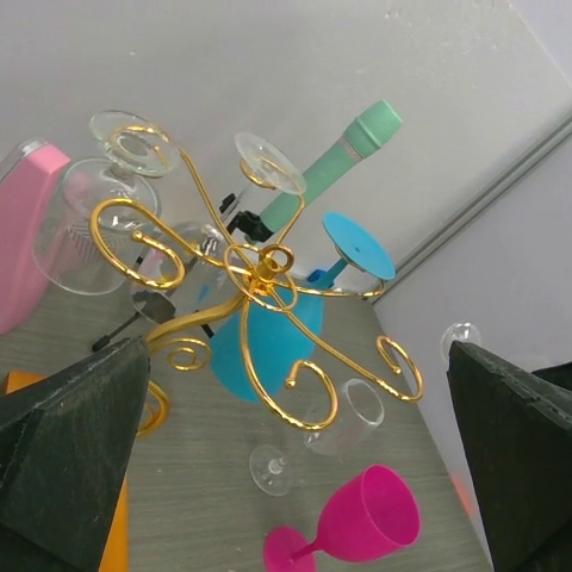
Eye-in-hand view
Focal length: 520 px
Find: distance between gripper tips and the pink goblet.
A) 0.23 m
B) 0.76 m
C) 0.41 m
C) 0.41 m
